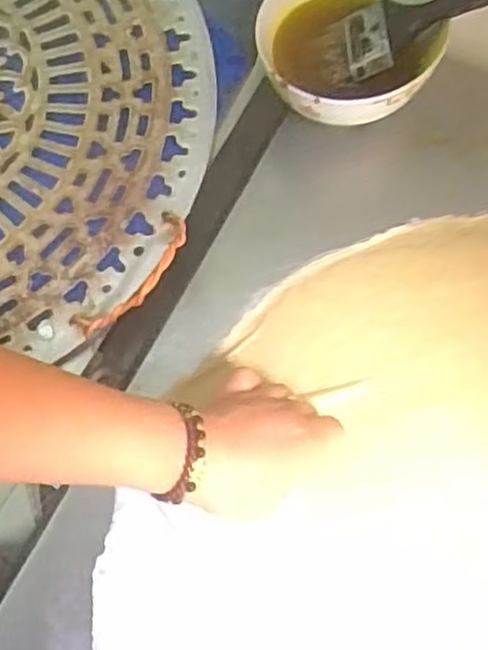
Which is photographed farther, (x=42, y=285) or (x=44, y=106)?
(x=44, y=106)

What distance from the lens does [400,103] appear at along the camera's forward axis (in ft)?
1.835

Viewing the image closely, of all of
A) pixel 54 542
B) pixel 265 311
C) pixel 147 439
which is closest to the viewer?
pixel 147 439

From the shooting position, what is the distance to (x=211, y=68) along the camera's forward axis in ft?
1.966

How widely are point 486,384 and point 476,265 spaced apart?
0.092m

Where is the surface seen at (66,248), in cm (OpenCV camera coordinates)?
(-13.0, -5.5, 53.5)

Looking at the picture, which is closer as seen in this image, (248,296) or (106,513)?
(106,513)

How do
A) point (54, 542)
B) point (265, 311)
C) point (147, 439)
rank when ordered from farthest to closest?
1. point (265, 311)
2. point (54, 542)
3. point (147, 439)

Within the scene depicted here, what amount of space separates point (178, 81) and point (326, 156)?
13.1 cm

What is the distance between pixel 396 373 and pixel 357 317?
0.163ft

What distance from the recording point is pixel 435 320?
54.7 centimetres

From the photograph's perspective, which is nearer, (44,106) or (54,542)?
(54,542)

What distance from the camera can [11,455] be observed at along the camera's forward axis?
33.7cm

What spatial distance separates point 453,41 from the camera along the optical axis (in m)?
0.581

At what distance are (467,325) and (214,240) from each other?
19.5cm

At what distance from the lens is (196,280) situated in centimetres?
56.7

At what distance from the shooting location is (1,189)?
550 mm

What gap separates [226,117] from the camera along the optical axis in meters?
0.592

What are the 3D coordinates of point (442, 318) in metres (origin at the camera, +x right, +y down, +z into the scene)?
(0.141, -0.004, 0.548)

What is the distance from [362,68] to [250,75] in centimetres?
8.8

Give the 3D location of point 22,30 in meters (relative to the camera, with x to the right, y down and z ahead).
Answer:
(-0.181, -0.240, 0.604)

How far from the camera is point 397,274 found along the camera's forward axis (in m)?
0.563

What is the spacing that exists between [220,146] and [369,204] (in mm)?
123
